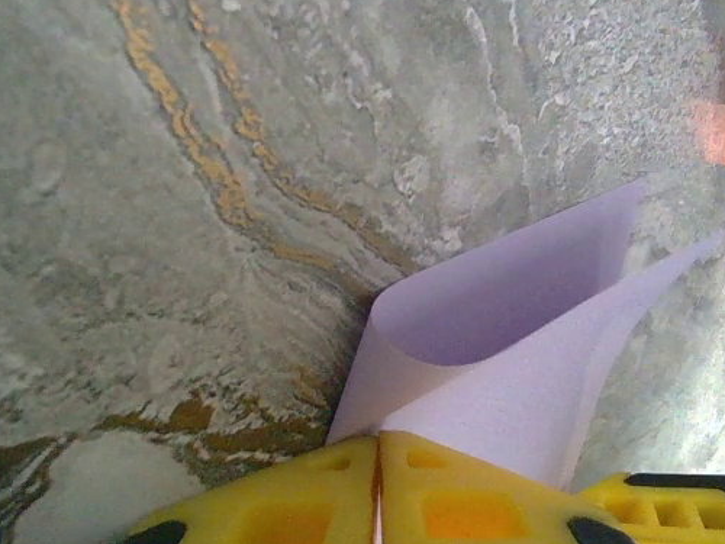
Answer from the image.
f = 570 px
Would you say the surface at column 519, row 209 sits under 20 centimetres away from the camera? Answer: yes
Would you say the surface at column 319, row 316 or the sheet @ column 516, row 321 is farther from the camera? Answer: the sheet @ column 516, row 321
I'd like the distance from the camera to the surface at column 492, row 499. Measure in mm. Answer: 71 millimetres
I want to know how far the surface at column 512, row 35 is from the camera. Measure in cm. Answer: 8.2 centimetres
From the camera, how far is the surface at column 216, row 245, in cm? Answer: 6.0 centimetres
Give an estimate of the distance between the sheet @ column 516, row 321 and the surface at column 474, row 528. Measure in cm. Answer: 5.1 centimetres
